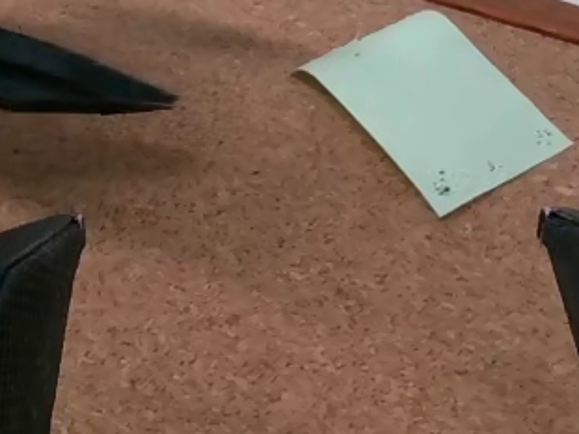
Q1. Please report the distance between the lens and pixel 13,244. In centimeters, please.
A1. Close to 8.3 centimeters.

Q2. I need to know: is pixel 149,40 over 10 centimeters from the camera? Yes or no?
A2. yes

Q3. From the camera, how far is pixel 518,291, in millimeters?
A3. Approximately 182 millimeters.

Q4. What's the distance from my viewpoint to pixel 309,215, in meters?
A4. Looks like 0.196 meters.

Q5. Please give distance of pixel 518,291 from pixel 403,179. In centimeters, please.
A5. That's roughly 4.3 centimeters.

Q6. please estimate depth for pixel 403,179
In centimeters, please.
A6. I'd estimate 20.4 centimeters.

